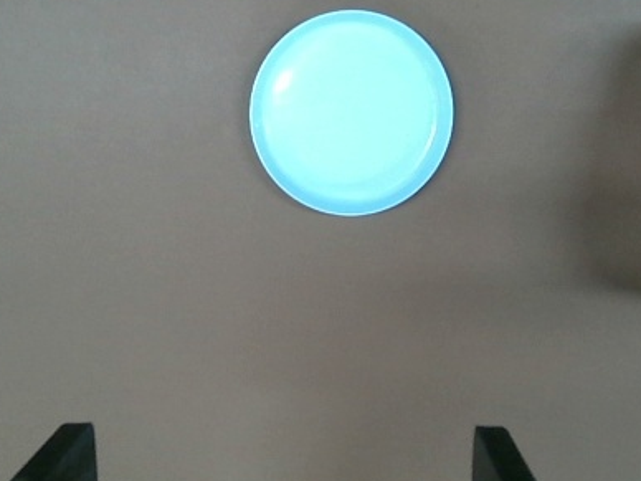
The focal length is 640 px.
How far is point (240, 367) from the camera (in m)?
0.646
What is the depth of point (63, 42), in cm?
59.8
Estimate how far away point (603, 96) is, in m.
0.594
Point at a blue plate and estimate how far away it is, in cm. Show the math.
Pixel: (349, 106)
Endpoints: (351, 10), (351, 215)
Apparent size = 215 − 10 = 205 px
Physical size ≈ 18.6 cm
Depth = focal length × physical size / apparent size = 640 × 18.6 / 205 = 58.1 cm
